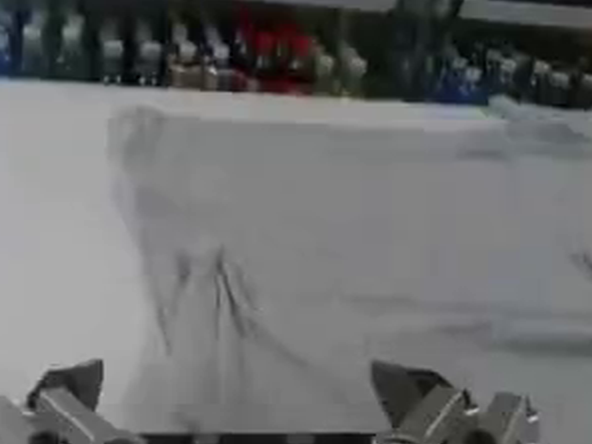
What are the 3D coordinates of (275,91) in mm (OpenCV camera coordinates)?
(-48, -269, 1362)

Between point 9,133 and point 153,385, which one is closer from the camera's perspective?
point 153,385

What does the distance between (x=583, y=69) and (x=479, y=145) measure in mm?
1247

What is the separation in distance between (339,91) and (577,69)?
0.589m

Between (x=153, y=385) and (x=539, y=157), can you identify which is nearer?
(x=153, y=385)

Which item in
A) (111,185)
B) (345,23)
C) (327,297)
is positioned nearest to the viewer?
(327,297)

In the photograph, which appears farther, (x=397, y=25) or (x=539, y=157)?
(x=397, y=25)

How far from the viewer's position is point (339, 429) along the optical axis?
0.877 feet

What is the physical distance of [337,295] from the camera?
344 millimetres

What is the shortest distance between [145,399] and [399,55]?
1.221 meters

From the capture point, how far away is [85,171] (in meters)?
0.400

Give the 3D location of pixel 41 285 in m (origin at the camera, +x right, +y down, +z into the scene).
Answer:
(-0.122, 0.030, 0.302)

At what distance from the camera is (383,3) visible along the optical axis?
52.59 inches

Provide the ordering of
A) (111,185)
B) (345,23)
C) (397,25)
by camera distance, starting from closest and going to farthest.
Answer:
(111,185), (397,25), (345,23)

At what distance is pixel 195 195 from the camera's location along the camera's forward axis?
0.400 meters

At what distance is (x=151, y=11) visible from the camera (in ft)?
4.656

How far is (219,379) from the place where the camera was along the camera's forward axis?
27.6 centimetres

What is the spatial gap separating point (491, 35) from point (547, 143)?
1.155 m

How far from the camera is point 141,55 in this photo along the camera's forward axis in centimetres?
126.3

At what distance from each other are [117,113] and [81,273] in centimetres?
19.8

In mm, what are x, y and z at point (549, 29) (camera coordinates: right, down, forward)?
(618, -480, 1731)

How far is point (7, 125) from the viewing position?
0.432 meters

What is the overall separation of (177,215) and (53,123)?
0.140 metres
